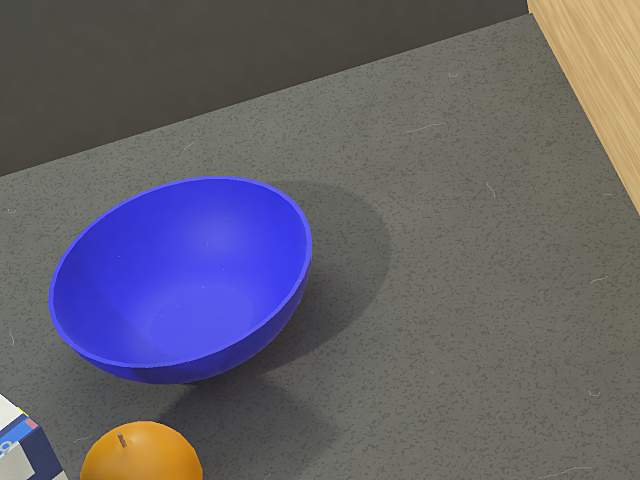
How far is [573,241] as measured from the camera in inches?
42.79

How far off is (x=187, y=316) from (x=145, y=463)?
0.580 ft

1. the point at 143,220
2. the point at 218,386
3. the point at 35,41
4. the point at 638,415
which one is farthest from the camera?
the point at 35,41

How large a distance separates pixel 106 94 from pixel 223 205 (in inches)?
11.41

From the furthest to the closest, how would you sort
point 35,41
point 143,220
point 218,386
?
point 35,41 → point 143,220 → point 218,386

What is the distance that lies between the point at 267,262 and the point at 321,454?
15.8cm

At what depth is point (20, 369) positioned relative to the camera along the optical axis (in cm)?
111.7

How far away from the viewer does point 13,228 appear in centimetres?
122.5

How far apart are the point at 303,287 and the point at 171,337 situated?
0.105 metres

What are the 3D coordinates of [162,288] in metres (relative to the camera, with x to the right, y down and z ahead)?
(-0.101, 0.031, 1.134)

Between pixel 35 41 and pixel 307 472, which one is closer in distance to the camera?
pixel 307 472

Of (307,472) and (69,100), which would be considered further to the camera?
(69,100)

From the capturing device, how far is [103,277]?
1123 mm

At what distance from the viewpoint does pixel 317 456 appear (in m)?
1.006

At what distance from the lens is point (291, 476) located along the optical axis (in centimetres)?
99.9

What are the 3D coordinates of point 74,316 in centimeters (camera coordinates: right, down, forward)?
(-15.1, 4.7, 109.1)

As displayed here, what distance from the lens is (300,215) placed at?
3.548 ft

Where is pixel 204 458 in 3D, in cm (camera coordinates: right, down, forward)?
(-6.7, 12.7, 102.5)

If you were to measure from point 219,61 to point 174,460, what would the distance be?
50.3 cm

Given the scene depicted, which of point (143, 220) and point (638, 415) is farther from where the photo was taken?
point (143, 220)

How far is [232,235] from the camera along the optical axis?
1.134 meters

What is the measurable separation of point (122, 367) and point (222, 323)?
0.321ft

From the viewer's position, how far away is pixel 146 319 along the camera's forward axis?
1117 mm
